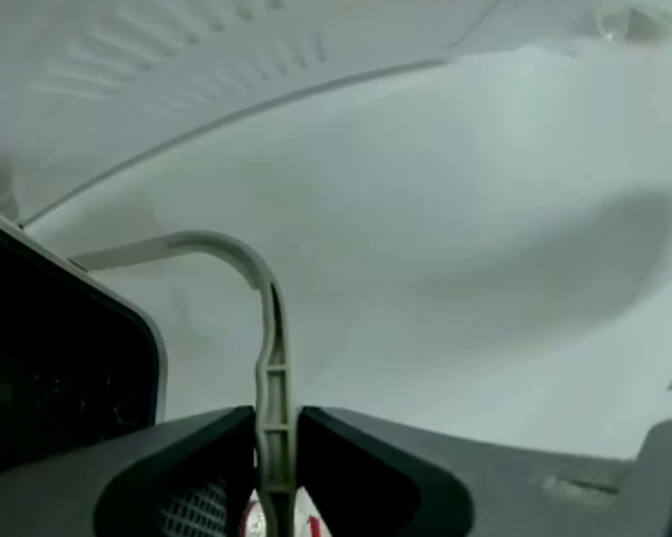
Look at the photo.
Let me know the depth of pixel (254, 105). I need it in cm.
23.1 centimetres.
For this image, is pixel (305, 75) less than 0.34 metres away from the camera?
Yes.
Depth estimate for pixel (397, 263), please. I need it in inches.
12.5 inches.
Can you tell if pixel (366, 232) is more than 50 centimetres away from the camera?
No.
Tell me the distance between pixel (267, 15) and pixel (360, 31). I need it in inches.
2.4 inches.
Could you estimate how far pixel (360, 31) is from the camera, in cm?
13.0 centimetres.
